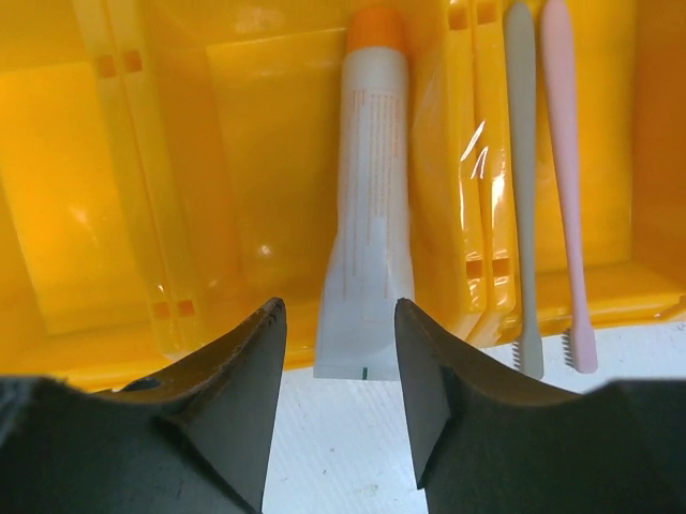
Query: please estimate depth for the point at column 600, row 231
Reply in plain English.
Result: In this image, the depth of the point at column 600, row 231 is roughly 23.2 centimetres.
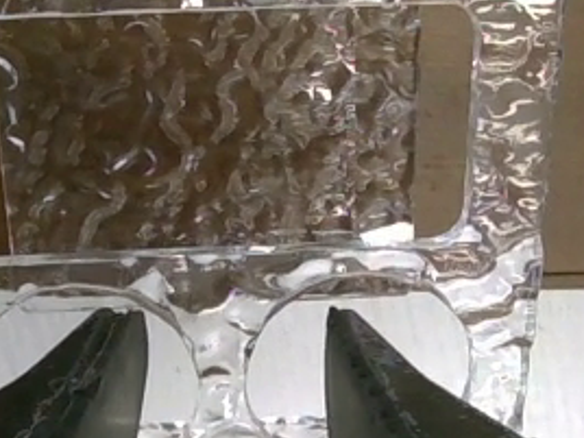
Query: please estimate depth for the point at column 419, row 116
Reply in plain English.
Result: In this image, the depth of the point at column 419, row 116 is roughly 13.0 centimetres.
